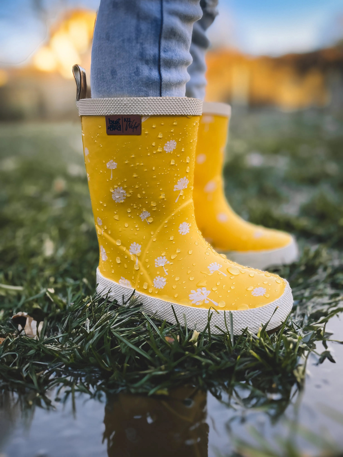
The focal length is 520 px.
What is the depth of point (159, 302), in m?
0.47
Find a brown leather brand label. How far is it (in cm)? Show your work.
Pixel: (123, 124)
Edge pixels: (106, 124), (141, 124)
Size in pixels = 141 − 106 = 35 px
True size ≈ 2.9 cm
Depth = focal length × true size ÷ size in pixels = 520 × 2.9 ÷ 35 = 43.1 cm
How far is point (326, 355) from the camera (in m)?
0.43
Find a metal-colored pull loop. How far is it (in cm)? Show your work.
Pixel: (80, 81)
Edge pixels: (77, 65), (82, 97)
Size in pixels = √((82 − 77)² + (97 − 65)²) = 32 px
True size ≈ 2.8 cm
Depth = focal length × true size ÷ size in pixels = 520 × 2.8 ÷ 32 = 45.5 cm
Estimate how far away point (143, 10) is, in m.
0.41
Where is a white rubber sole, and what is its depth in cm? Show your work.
Pixel: (202, 313)
Edge pixels: (98, 293), (284, 319)
Size in pixels = √((284 − 98)² + (319 − 293)²) = 188 px
True size ≈ 16.4 cm
Depth = focal length × true size ÷ size in pixels = 520 × 16.4 ÷ 188 = 45.4 cm
